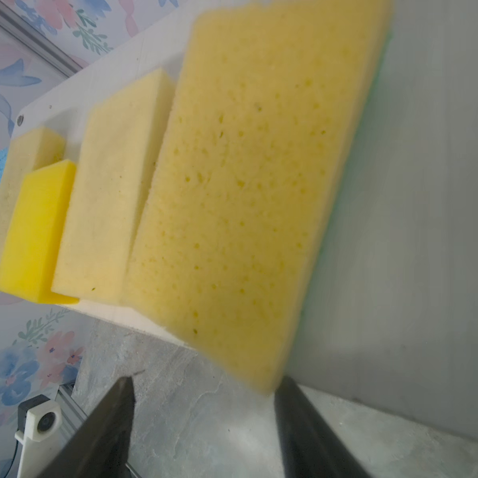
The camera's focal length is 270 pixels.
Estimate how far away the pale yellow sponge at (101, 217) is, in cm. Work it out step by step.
Real size ~ 11.9 cm
Endpoints: (80, 297), (138, 79)
Apparent size = sqrt((138 - 80)**2 + (297 - 79)**2) = 226 px
Distance = focal length * real size / apparent size = 270 * 11.9 / 226 = 14.2 cm
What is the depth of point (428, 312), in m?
0.075
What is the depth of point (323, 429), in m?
0.067
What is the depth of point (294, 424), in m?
0.074
